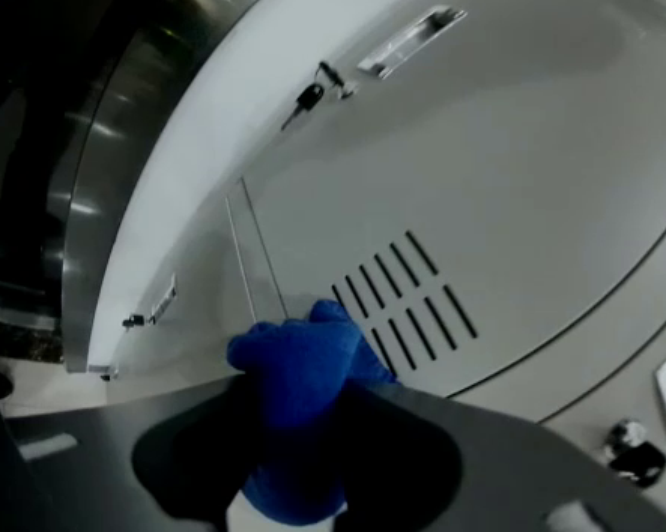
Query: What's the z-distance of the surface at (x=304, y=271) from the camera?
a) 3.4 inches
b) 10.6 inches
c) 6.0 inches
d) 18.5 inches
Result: c)
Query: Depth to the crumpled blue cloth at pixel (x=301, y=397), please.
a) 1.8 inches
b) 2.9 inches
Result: b)
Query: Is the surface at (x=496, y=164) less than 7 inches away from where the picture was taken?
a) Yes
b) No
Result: a)
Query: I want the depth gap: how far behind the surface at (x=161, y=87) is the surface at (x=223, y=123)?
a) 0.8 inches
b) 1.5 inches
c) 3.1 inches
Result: c)
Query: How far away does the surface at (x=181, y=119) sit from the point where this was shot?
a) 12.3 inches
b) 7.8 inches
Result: b)
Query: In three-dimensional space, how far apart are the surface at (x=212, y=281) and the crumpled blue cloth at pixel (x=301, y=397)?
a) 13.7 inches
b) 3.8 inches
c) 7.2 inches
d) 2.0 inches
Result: c)
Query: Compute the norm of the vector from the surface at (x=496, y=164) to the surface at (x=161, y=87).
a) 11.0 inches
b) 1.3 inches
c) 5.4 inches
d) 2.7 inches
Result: a)
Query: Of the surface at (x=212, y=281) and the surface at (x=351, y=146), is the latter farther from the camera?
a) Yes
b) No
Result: b)
